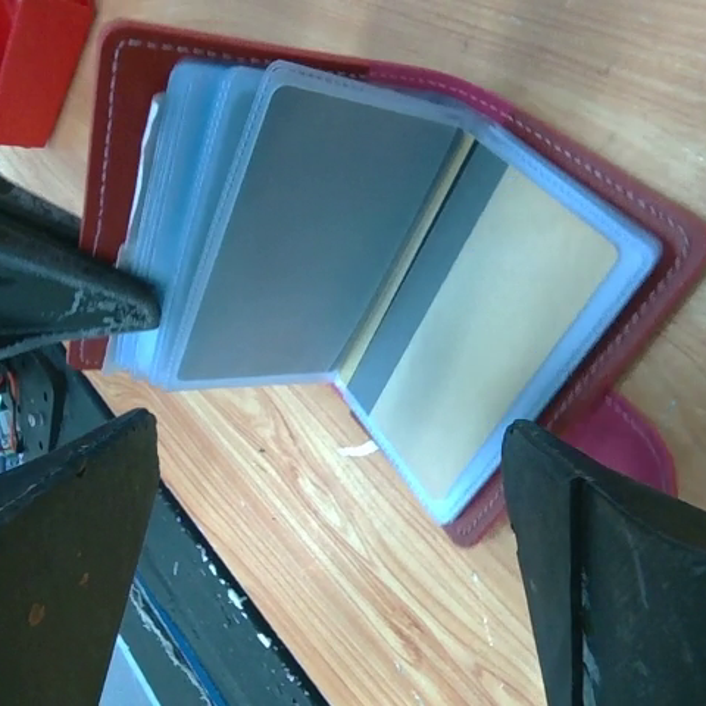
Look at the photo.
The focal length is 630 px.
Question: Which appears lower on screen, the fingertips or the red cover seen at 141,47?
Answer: In the photo, the fingertips appear lower than the red cover seen at 141,47.

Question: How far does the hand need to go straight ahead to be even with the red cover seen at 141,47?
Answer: In the gripper's forward direction, the gap from the tips to the red cover seen at 141,47 measures 3.4 cm.

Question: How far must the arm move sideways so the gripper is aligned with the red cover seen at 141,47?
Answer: The sideways correction needed to align the end effector with the red cover seen at 141,47 is 3.3 cm left.

